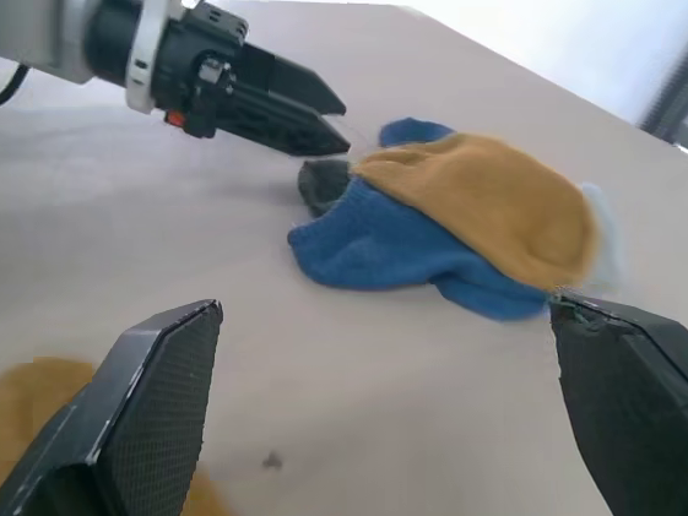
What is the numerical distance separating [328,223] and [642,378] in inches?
8.83

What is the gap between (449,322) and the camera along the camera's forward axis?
0.269 m

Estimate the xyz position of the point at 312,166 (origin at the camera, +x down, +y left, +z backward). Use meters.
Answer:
(-0.063, 0.022, -0.330)

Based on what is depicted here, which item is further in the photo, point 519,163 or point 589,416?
point 519,163

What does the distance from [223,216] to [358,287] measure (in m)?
0.096

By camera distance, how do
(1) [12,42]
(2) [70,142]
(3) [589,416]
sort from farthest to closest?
(2) [70,142] → (1) [12,42] → (3) [589,416]

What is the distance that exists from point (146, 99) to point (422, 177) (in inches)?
6.51

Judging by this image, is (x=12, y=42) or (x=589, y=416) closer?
(x=589, y=416)

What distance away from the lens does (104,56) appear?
259 millimetres

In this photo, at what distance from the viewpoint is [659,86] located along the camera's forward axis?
0.748m

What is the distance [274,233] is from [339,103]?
0.356ft

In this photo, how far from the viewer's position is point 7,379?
17.7 centimetres

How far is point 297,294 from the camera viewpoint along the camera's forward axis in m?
0.260

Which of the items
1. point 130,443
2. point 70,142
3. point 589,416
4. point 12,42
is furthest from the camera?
point 70,142

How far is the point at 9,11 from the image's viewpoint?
23.5cm

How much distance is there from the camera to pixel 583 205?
0.283 meters

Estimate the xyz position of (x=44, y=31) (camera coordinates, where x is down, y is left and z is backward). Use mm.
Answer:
(-118, 155, -247)

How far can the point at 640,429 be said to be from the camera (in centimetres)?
6.8

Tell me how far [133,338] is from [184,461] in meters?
0.022

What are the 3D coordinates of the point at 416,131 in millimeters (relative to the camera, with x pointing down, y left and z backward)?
(-104, -59, -397)

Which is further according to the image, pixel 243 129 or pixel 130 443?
pixel 243 129

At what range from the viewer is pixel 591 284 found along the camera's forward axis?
0.286 metres

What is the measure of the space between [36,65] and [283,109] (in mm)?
135
